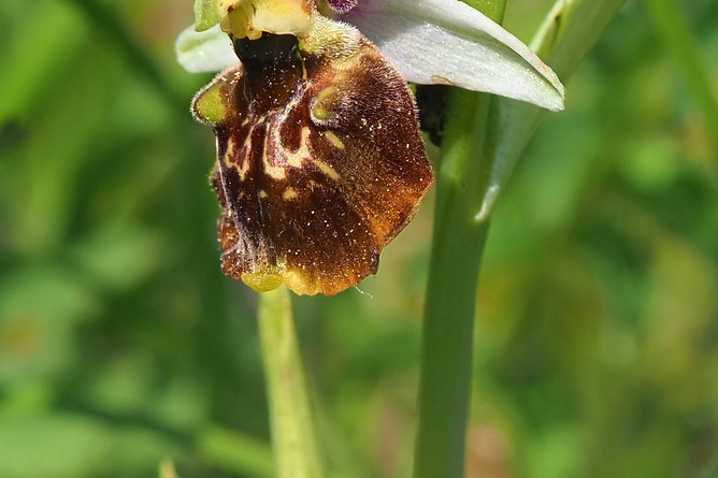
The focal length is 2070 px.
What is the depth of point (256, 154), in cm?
9.9
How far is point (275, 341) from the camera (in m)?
0.11
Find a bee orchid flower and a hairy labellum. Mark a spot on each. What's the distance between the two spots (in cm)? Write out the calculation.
Bee orchid flower: at (325, 46), depth ≈ 10.0 cm
Hairy labellum: at (313, 161), depth ≈ 9.9 cm
Gap in the image plane ≈ 0.6 cm
Depth gap = 10.0 - 9.9 = 0.1 cm
Total distance = sqrt(gap in the image plane^2 + depth gap^2) = sqrt(0.6^2 + 0.1^2) = 0.6 cm
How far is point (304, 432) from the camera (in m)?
0.11
